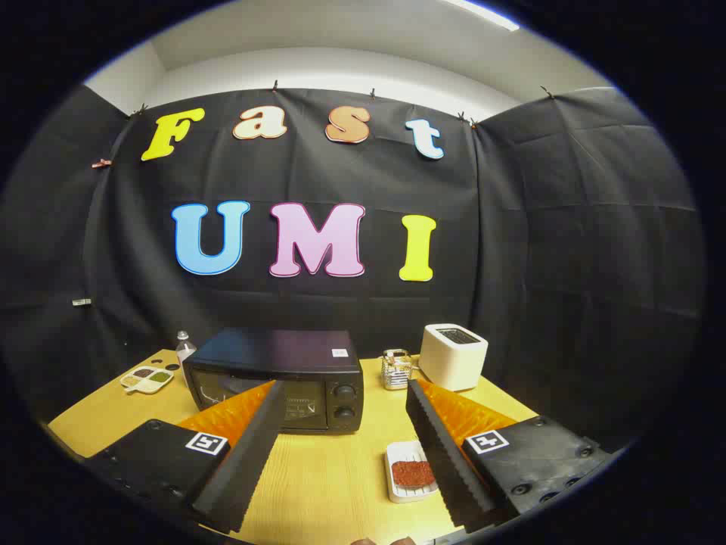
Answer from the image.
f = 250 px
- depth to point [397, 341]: 100.1 centimetres
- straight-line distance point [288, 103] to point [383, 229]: 81.6 centimetres
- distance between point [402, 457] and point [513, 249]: 103.0 centimetres
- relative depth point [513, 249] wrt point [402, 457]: 68.2 centimetres
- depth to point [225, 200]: 81.0 centimetres
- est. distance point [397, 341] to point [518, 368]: 60.3 centimetres
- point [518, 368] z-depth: 88.6 centimetres
